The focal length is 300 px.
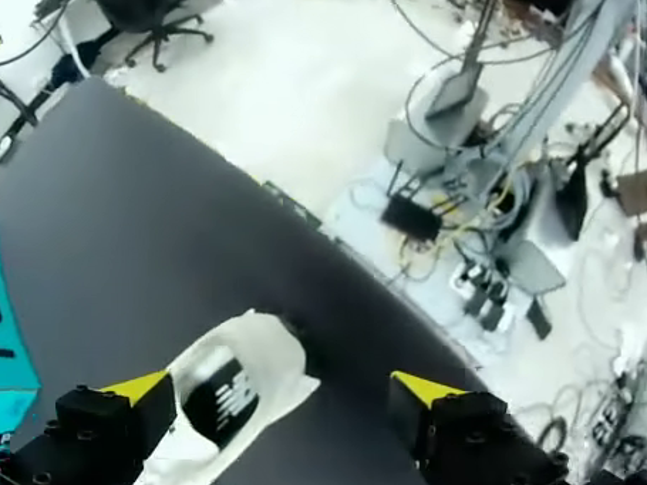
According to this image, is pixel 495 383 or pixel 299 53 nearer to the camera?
pixel 495 383

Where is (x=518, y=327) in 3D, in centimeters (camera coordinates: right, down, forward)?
(77.3, 31.0, 96.1)

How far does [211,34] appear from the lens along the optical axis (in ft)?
5.28

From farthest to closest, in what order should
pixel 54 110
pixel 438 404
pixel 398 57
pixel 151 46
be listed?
1. pixel 151 46
2. pixel 398 57
3. pixel 54 110
4. pixel 438 404

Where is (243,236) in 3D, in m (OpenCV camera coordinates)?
(-0.079, -0.006, 0.294)

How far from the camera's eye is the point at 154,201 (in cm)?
31.1

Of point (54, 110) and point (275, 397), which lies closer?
point (275, 397)

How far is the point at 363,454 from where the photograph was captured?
222 millimetres

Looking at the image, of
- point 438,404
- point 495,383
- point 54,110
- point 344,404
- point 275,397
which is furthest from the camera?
point 495,383

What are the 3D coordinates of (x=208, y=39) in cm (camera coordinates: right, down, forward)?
(-70.0, -136.7, 154.7)

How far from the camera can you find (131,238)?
0.30 metres

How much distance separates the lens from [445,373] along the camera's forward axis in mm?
248

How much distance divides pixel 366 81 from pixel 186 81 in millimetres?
1006

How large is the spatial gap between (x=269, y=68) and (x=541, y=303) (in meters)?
1.73

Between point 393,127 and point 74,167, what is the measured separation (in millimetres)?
875

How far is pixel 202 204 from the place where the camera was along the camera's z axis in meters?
0.31

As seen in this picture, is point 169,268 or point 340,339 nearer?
point 340,339

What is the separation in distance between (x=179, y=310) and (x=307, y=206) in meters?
0.90

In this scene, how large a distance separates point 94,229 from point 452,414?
406 millimetres

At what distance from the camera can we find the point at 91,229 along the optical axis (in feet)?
0.99

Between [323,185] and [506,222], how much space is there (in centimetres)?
70.4

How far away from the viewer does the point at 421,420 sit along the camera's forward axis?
8.0 centimetres

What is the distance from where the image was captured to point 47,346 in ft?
0.81
